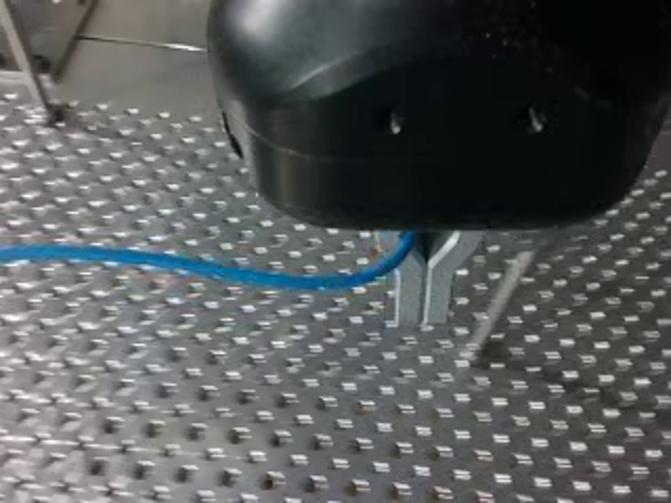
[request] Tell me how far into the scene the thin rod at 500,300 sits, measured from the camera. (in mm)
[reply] 301 millimetres.
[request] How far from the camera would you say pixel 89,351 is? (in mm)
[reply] 335 millimetres.
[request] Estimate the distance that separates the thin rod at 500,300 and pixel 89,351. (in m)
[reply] 0.210 metres.
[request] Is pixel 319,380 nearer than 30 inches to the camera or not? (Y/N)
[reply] Y.
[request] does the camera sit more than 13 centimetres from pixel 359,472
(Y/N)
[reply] Y.
